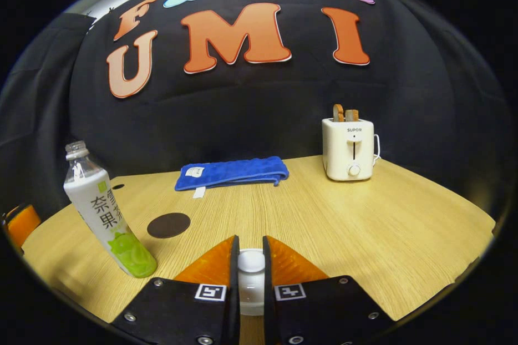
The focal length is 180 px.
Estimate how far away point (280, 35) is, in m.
0.47
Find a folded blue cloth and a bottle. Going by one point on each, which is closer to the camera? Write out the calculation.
Folded blue cloth: pixel (231, 172), depth ≈ 55.0 cm
Bottle: pixel (105, 213), depth ≈ 11.7 cm
Comparison: 11.7 < 55.0
Closer: bottle
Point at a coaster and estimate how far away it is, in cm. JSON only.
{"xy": [168, 225], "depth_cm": 31.6}
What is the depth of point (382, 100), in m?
0.53
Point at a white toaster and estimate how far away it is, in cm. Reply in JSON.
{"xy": [349, 148], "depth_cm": 38.7}
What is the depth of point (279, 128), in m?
0.62
